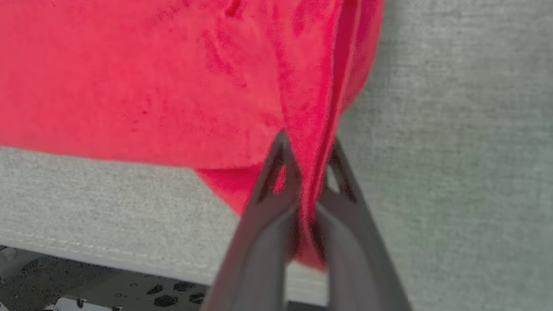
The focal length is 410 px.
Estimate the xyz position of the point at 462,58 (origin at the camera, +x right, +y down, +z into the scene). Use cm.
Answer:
(4.7, -2.5, 9.9)

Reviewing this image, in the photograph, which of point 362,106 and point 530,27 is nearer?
point 530,27

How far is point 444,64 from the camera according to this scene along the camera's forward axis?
101mm

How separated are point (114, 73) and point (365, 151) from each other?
0.083 m

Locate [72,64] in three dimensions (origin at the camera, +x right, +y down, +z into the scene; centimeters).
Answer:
(-6.8, -3.1, 13.7)

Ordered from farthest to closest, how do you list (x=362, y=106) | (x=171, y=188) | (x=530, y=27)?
(x=171, y=188) > (x=362, y=106) > (x=530, y=27)

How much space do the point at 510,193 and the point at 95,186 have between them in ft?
0.471

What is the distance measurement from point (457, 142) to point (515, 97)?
1.8cm

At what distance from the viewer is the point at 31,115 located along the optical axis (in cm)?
14.9

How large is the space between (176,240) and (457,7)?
121 mm

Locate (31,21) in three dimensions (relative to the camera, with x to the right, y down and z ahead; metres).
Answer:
(-0.083, -0.046, 0.138)

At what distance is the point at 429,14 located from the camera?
0.325 feet

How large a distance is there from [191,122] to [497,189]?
8.9 centimetres

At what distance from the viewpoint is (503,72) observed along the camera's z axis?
0.316 ft

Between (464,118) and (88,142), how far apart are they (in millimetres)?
120

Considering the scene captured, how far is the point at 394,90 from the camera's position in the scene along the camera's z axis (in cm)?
10.8

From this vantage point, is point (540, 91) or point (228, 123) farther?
point (228, 123)

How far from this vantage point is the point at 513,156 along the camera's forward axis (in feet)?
0.329

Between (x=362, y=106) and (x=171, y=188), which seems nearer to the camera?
(x=362, y=106)

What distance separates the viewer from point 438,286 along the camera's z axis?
0.118 m

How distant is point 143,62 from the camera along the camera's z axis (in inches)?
5.04

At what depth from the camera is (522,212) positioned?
0.103 meters

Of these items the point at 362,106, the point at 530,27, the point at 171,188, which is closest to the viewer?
the point at 530,27
